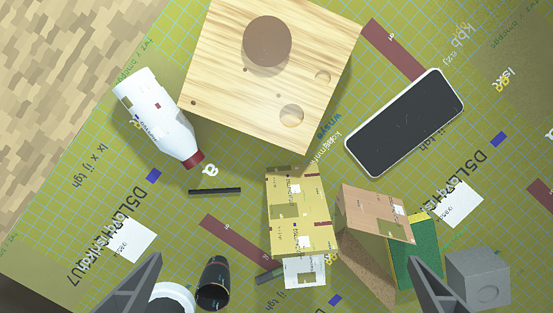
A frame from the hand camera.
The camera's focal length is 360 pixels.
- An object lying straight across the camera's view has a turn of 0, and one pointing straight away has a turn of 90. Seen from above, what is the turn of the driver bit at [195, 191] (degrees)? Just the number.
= 2
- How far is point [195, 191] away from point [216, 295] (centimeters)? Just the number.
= 15.4
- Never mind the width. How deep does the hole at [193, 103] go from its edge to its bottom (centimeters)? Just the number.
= 1.1
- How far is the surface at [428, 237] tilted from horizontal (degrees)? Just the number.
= 0
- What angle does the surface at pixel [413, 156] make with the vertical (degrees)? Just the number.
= 90
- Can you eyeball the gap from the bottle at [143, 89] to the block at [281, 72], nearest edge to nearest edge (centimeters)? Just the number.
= 0.8
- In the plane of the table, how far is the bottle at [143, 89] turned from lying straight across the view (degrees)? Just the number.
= 57
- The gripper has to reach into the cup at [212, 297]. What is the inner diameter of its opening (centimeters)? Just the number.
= 4.4
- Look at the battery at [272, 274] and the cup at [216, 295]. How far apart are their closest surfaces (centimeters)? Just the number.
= 4.2
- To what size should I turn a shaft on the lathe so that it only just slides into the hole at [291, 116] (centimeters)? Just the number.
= 3.0
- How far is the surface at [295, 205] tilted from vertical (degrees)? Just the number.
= 22
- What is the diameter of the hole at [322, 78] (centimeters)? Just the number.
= 1.9
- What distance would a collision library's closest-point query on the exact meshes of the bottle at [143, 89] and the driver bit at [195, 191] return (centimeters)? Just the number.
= 4.3
